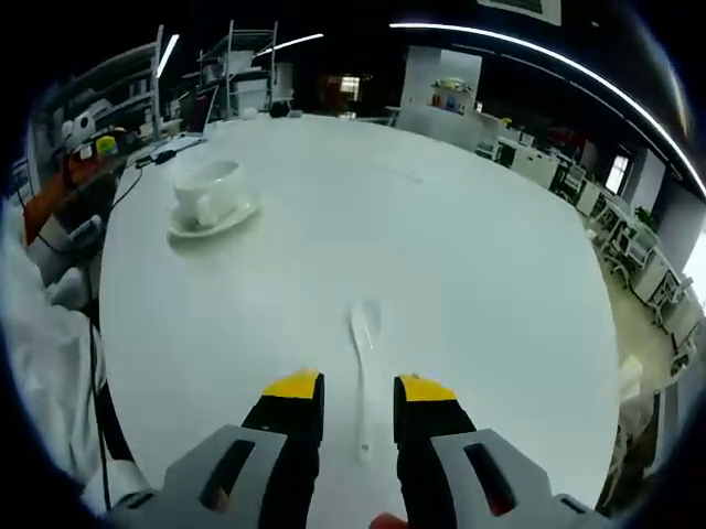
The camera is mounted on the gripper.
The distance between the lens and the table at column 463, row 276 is 247 millimeters.
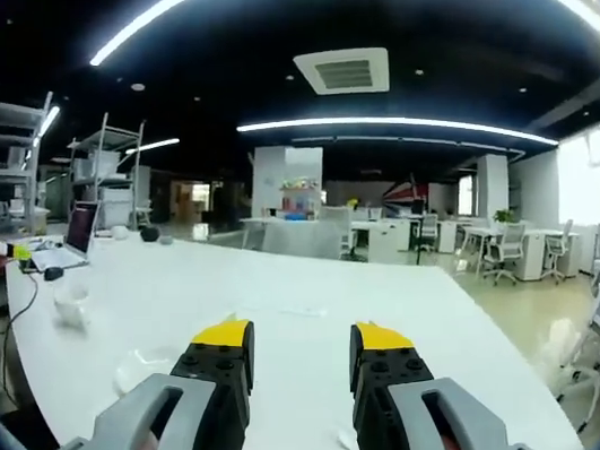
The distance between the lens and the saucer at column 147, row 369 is 268 millimeters.
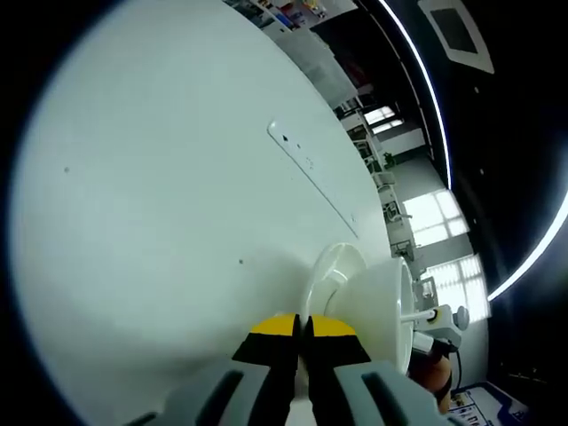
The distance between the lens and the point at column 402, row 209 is 4946 millimeters.
